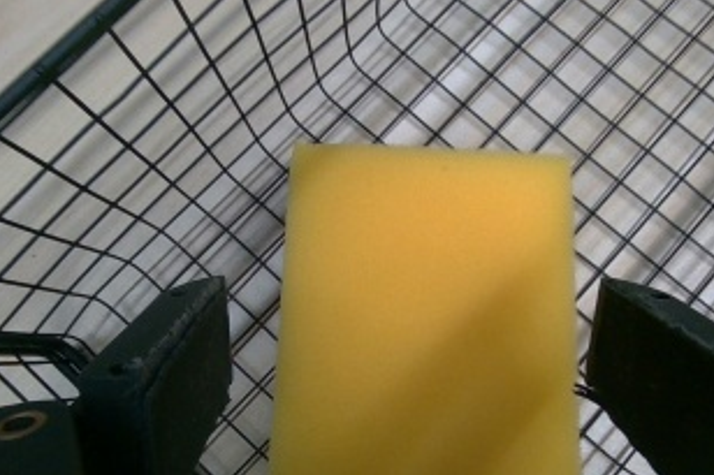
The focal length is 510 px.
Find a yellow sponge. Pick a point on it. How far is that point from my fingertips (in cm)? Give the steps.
Where the fingertips would meet: at (409, 307), depth: about 11.4 cm
Yellow sponge: at (425, 434), depth: about 10.8 cm
Forward = object depth - fingertip depth = 10.8 - 11.4 = -0.6 cm
Right of the fingertips: about 0.3 cm
Down from the fingertips: about 2.7 cm
Distance = sqrt(forward^2 + right^2 + down^2) = sqrt((-0.6)^2 + 0.3^2 + 2.7^2) = 2.8 cm
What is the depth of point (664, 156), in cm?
15.4
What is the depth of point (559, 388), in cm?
11.0
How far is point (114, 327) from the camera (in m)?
0.149
